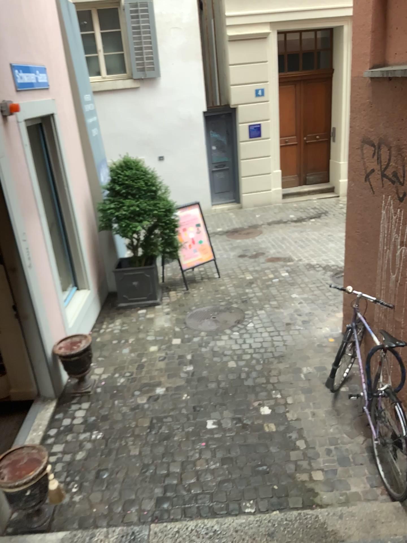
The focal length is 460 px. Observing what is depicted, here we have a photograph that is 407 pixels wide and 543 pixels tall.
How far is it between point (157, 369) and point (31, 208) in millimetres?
1900

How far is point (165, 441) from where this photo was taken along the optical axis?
3531mm

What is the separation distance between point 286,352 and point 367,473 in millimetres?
1563

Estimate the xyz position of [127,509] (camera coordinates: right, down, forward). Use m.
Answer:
(-0.49, 1.57, 2.94)

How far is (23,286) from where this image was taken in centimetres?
377

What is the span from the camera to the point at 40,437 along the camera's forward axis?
369 cm

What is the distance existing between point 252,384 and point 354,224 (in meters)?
1.65

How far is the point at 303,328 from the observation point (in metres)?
4.86

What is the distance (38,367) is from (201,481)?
1.80 m

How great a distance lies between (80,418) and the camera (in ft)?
12.7

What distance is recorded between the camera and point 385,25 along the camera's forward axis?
10.7 ft

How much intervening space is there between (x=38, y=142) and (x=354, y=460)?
380 centimetres

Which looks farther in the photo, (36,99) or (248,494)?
(36,99)

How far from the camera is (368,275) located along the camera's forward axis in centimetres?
369

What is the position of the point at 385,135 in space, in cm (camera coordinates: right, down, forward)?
(128, -90, 317)

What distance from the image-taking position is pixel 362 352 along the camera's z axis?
3543 mm

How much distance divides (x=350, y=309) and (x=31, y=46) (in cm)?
381

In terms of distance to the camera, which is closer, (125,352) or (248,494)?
(248,494)

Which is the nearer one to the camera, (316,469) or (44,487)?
(44,487)

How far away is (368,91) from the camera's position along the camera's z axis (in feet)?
11.0

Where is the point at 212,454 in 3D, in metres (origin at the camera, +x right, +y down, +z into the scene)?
(0.07, 1.39, 3.36)

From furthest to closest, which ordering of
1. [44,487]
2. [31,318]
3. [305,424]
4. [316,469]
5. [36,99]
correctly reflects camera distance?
[36,99] → [31,318] → [305,424] → [316,469] → [44,487]

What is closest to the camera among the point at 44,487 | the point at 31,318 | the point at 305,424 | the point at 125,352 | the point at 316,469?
the point at 44,487
